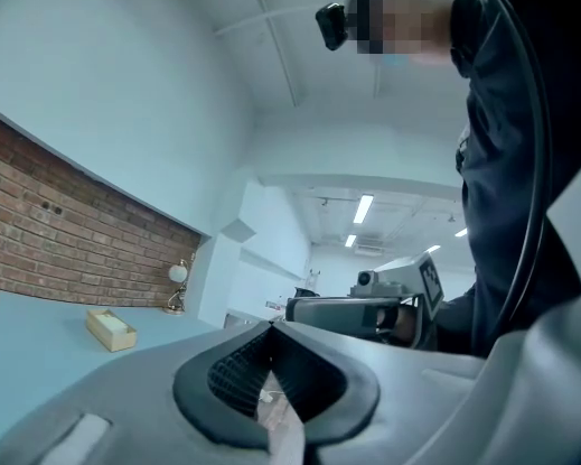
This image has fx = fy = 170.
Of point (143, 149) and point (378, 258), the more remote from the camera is point (378, 258).
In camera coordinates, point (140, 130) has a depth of 2.1 feet.
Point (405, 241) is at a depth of 16.5 feet.
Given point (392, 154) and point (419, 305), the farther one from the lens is point (392, 154).
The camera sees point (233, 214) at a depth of 4.4 feet.
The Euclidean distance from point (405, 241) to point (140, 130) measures 20.9 feet.
